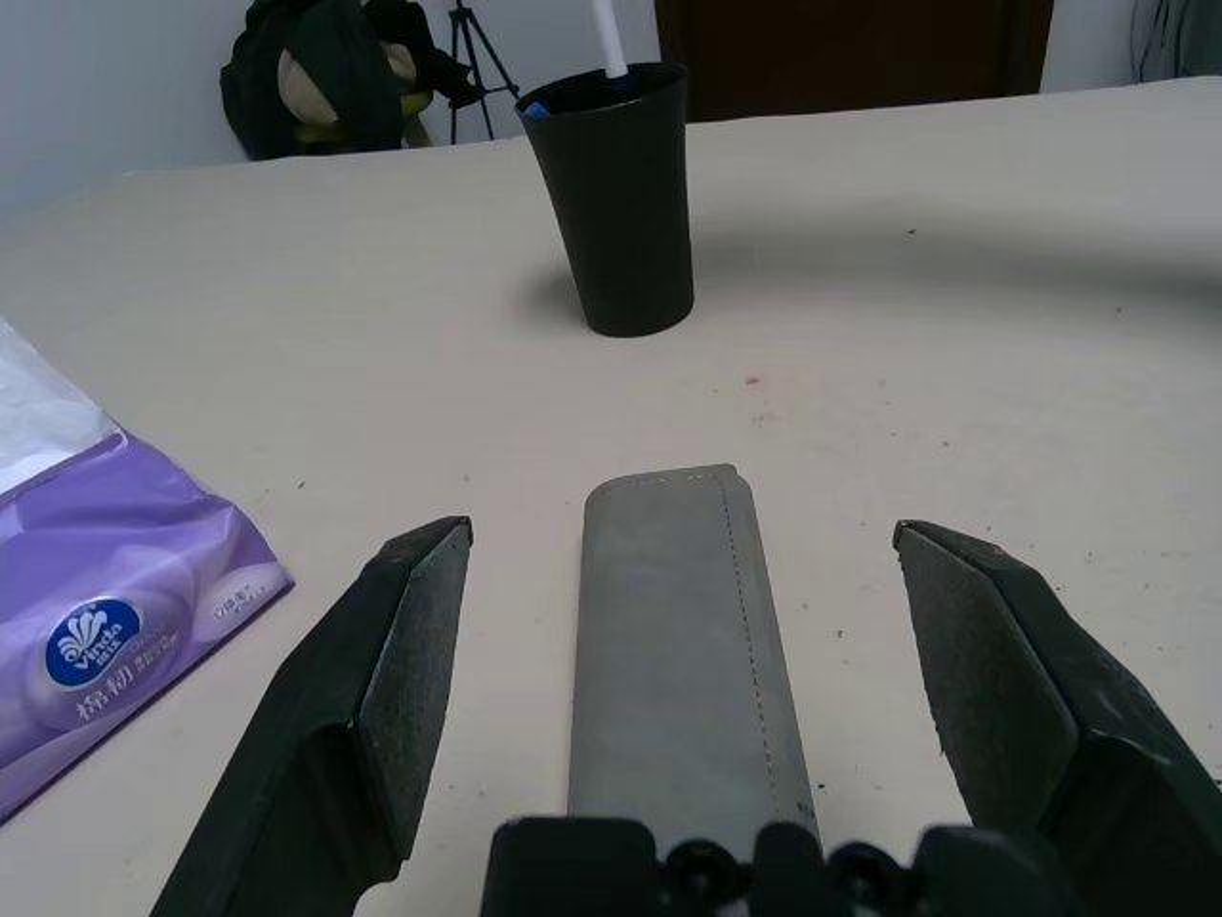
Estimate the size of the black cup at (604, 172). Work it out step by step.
Real size ≈ 13.0 cm
Opposite edges: (601, 71), (609, 334)
Apparent size = √((609 - 601)² + (334 - 71)²) = 263 px
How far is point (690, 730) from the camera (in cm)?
18.0
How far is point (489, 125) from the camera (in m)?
2.437
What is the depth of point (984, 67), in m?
1.922
